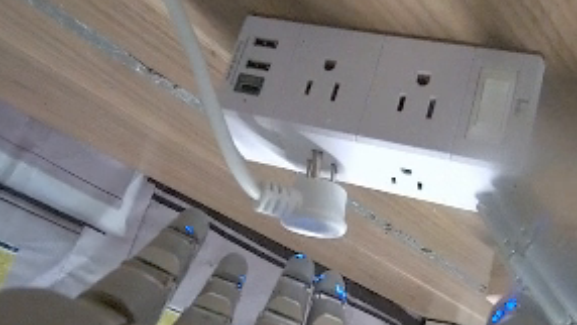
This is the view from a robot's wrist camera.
Query: hey which is further back, the spot at pixel 561,210 or the white power strip at 382,89
Options: the spot at pixel 561,210 | the white power strip at 382,89
Result: the spot at pixel 561,210
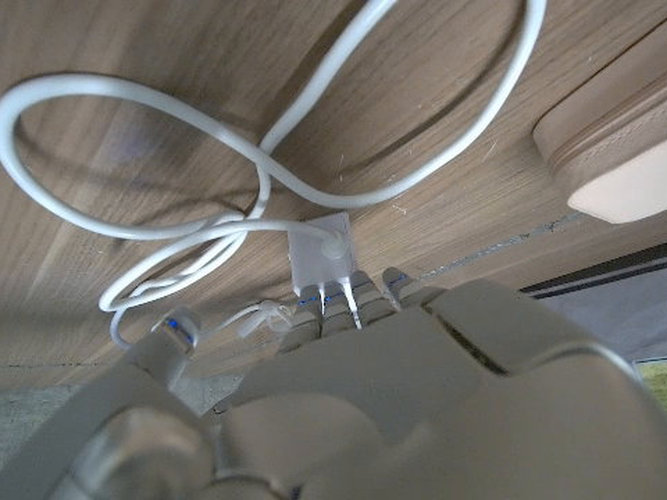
Query: hey which is further back, the spot at pixel 253,86 or the spot at pixel 82,335
Options: the spot at pixel 82,335 | the spot at pixel 253,86
Result: the spot at pixel 82,335
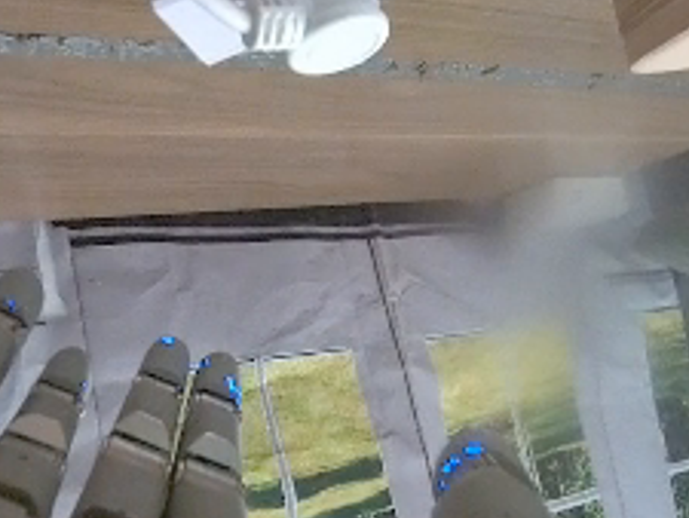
Query: hey which is further back, the adapter at 313,19 or the spot at pixel 488,381
Options: the spot at pixel 488,381 | the adapter at 313,19
Result: the spot at pixel 488,381
